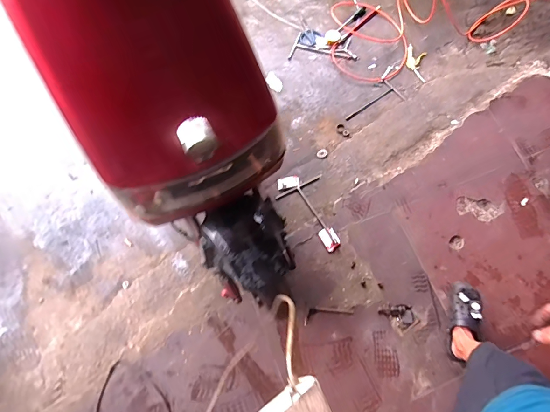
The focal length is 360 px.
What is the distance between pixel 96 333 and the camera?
133.2 centimetres

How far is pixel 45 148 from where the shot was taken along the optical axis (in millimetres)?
1653

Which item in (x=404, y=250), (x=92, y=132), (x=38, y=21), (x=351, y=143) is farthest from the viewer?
(x=351, y=143)

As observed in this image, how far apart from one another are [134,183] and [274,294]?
1.597 feet

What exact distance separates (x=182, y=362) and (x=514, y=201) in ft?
4.375

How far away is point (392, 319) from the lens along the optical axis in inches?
47.34

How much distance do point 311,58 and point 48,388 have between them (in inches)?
65.58

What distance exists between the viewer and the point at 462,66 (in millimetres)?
1609

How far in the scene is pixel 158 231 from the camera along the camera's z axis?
4.724 ft

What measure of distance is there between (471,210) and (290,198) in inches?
27.53

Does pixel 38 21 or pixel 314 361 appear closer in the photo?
pixel 38 21

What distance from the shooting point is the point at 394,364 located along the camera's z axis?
1.160m

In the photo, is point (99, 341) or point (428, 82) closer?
point (99, 341)

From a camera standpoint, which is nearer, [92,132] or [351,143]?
[92,132]

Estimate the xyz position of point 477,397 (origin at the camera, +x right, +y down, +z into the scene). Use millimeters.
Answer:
(348, 330, 583)

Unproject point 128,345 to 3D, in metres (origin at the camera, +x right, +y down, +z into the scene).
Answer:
(-0.485, 0.468, 1.262)

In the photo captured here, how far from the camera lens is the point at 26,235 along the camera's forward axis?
1502mm

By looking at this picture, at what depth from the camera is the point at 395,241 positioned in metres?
1.293

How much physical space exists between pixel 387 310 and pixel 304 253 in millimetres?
354

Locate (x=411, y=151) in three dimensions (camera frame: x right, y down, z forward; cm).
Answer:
(56.4, -22.4, 142.9)

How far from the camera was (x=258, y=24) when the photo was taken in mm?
1819

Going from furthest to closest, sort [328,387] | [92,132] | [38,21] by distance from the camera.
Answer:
[328,387], [92,132], [38,21]

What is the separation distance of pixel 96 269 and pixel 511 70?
1.970 meters
